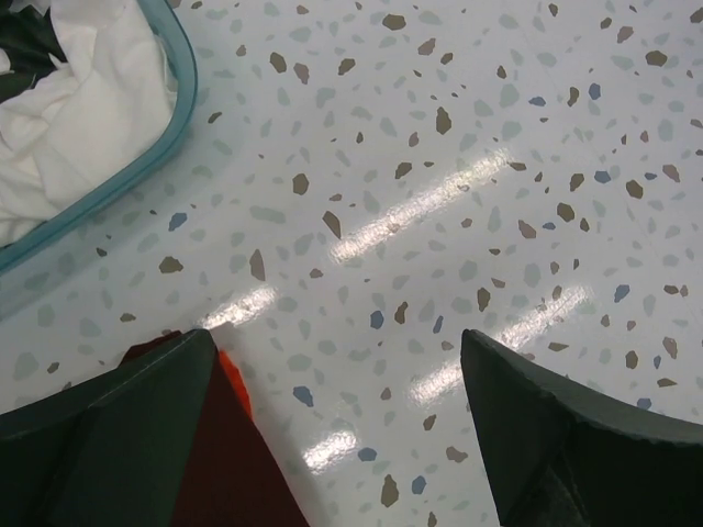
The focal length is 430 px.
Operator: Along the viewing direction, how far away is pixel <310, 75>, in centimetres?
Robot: About 38 cm
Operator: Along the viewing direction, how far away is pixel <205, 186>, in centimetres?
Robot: About 37 cm
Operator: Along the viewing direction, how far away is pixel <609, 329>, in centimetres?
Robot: About 38 cm
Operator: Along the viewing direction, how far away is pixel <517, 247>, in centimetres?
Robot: About 38 cm
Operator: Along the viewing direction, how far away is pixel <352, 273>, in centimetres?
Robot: About 37 cm
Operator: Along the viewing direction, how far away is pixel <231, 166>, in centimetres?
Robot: About 37 cm
